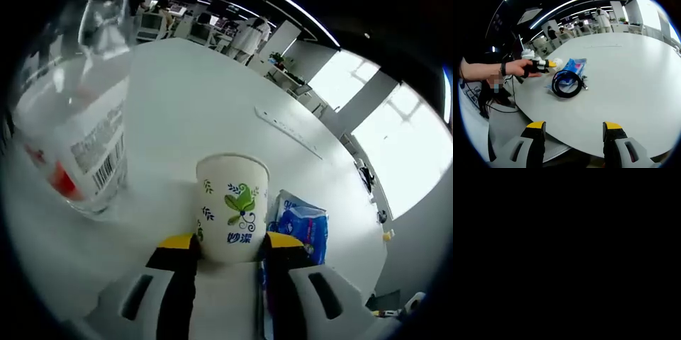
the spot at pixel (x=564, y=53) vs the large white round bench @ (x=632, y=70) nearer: The large white round bench @ (x=632, y=70)
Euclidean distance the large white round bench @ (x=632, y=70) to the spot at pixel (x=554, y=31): 142.1 inches
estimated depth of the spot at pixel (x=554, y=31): 103.2 inches
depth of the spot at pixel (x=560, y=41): 117.6 inches
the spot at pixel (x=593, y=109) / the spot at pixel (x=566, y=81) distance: 5.8 inches
